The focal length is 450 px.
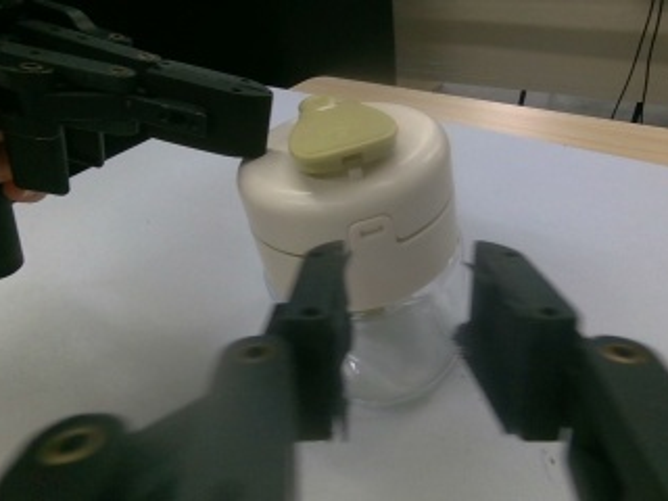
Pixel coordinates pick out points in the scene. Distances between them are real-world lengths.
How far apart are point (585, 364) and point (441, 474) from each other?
0.132m

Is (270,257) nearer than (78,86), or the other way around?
(78,86)

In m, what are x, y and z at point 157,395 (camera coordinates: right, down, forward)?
(-0.089, 0.074, 0.237)

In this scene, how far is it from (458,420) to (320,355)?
13.8 centimetres

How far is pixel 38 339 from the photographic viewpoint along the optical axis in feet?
0.946

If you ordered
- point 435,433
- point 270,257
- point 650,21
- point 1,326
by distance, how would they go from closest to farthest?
point 270,257
point 435,433
point 1,326
point 650,21

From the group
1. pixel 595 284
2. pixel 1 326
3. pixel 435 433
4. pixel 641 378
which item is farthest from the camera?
pixel 1 326

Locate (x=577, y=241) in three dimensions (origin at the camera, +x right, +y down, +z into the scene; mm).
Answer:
(146, -6, 260)

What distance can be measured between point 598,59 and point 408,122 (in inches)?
52.81

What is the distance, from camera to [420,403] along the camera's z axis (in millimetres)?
203

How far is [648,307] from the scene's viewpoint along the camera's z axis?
0.215 metres

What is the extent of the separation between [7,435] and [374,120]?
239 millimetres

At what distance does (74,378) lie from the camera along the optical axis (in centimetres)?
25.7

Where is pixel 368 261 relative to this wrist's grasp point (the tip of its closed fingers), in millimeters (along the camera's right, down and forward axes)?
(-6, -5, 35)

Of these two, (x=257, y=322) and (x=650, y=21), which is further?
(x=650, y=21)

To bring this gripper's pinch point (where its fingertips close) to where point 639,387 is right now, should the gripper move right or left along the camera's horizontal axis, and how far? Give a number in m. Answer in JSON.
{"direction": "right", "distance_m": 0.024}

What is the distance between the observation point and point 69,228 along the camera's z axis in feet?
1.267

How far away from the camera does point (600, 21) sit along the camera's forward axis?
1.139 meters

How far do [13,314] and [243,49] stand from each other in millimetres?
715

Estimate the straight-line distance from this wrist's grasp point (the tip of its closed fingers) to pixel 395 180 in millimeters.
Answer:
41

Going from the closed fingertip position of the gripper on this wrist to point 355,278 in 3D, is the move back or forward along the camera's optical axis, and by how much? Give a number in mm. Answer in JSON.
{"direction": "forward", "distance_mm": 39}

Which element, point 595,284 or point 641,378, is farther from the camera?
point 595,284

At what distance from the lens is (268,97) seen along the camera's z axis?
150 millimetres

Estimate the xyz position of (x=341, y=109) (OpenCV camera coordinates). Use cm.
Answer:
(0.3, -5.0, 16.1)

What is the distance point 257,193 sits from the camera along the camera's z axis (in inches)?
5.85

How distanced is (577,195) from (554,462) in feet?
0.617

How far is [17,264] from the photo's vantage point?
0.669 feet
